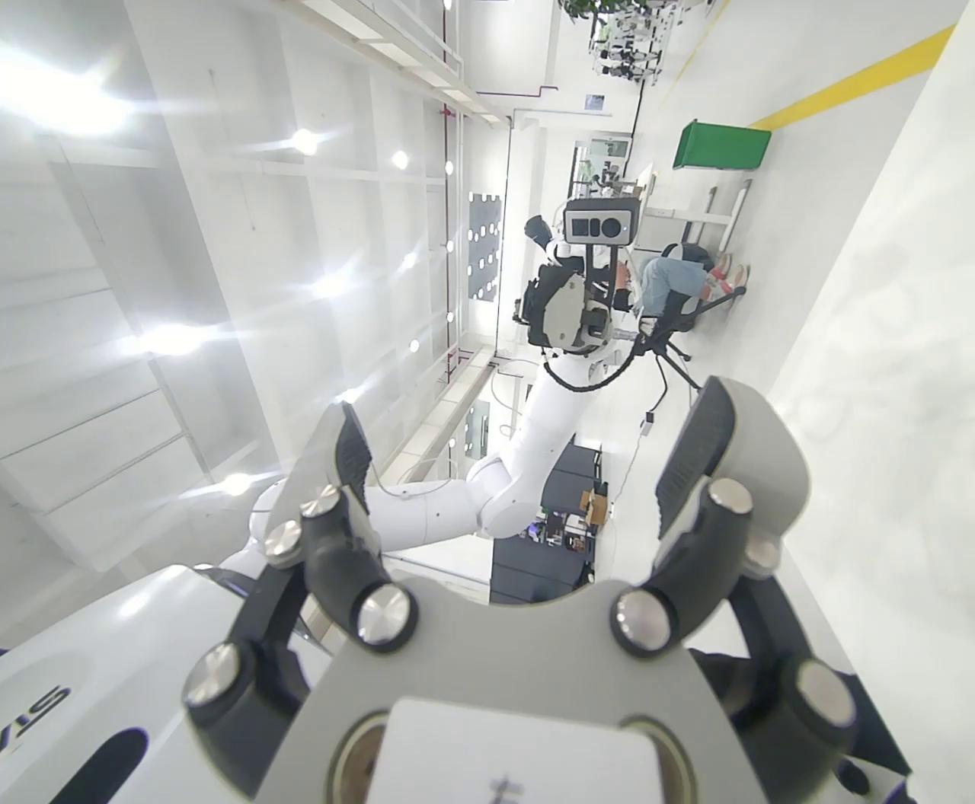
Physically, the green bin is about 1.6 ft in length.
The estimated depth of the green bin from the camera is 6.7 ft.
